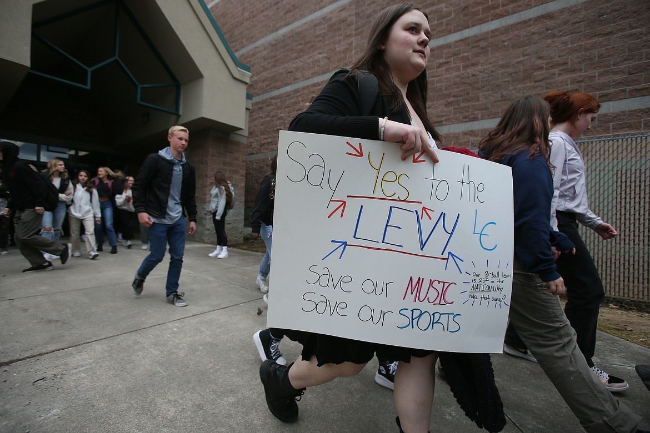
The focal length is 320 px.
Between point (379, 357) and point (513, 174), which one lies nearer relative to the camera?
point (379, 357)

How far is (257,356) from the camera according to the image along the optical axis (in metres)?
2.55

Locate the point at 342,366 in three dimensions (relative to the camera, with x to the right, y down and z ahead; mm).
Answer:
(76, 650, 1393)

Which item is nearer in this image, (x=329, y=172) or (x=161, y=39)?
(x=329, y=172)

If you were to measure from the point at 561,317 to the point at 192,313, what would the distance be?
10.5ft

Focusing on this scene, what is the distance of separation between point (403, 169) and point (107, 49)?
11950 millimetres

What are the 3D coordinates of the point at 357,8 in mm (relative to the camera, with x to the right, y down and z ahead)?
(839, -5387, 8312)

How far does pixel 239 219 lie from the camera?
9320mm

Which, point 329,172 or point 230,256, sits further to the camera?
point 230,256

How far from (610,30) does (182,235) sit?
7016 millimetres

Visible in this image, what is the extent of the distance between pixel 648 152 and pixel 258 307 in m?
5.61

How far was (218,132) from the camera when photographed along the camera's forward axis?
9016mm

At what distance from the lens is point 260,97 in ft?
36.4

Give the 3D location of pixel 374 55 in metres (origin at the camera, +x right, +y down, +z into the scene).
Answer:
(0.23, -0.74, 1.47)

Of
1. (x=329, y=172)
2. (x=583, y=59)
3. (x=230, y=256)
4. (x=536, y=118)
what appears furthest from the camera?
(x=230, y=256)

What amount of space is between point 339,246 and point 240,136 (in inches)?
355

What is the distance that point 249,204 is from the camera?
10867 millimetres

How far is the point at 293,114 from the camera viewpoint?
9.92m

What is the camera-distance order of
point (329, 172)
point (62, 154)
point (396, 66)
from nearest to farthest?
point (329, 172) → point (396, 66) → point (62, 154)

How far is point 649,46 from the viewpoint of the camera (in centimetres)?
472

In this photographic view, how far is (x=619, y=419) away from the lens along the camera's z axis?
143 centimetres

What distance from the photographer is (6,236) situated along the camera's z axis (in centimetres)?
657

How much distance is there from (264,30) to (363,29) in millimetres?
4235
